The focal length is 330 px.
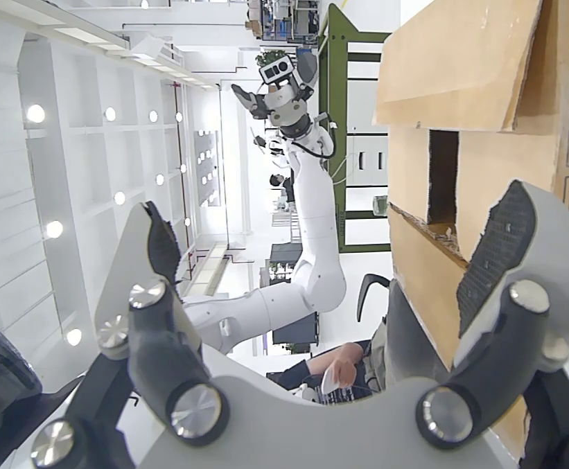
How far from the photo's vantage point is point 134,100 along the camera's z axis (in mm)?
6083

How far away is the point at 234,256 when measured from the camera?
713.1 centimetres

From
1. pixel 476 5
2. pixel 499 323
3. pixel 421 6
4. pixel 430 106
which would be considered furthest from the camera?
pixel 421 6

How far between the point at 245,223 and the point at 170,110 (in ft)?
9.368

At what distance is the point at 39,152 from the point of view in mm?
4770

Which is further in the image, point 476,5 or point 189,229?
point 189,229

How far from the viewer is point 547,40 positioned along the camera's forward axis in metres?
0.143

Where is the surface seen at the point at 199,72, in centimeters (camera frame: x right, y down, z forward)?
(-186.4, -340.1, 680.4)

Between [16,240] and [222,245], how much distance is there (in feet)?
11.148

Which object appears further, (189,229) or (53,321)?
(189,229)

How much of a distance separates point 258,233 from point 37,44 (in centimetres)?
459.4

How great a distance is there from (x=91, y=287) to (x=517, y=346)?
605.3 cm

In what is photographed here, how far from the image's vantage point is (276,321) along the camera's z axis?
29.00 inches

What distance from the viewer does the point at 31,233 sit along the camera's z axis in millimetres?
4695

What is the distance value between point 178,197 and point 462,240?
24.419 feet

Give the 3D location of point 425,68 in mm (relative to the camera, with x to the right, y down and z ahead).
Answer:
(125, -149, 265)

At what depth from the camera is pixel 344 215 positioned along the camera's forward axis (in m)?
1.025

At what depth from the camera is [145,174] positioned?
6410mm

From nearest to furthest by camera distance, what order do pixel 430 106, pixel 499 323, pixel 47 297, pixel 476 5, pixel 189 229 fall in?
pixel 499 323
pixel 476 5
pixel 430 106
pixel 47 297
pixel 189 229

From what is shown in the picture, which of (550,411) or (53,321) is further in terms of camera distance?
(53,321)

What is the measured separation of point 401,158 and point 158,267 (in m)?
0.370

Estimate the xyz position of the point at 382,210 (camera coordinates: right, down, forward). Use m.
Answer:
(0.372, -0.089, 1.257)

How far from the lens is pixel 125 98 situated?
5.879 metres
